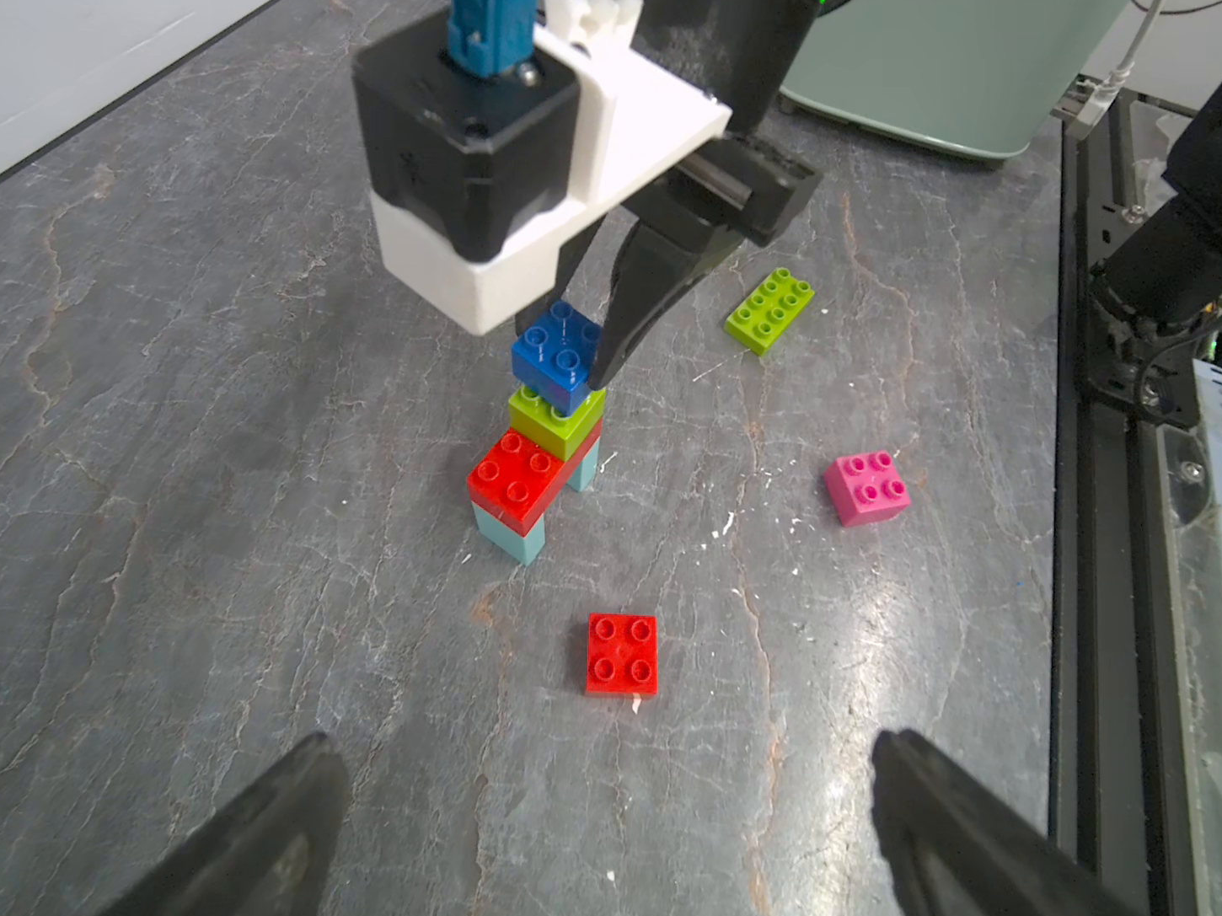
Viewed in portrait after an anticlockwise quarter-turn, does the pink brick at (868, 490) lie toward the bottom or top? top
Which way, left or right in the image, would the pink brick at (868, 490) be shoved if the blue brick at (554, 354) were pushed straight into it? right
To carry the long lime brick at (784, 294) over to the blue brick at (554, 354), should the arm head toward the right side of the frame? no
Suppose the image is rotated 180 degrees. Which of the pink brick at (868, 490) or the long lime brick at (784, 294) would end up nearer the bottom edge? the long lime brick
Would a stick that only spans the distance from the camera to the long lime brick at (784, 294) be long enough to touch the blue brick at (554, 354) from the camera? yes
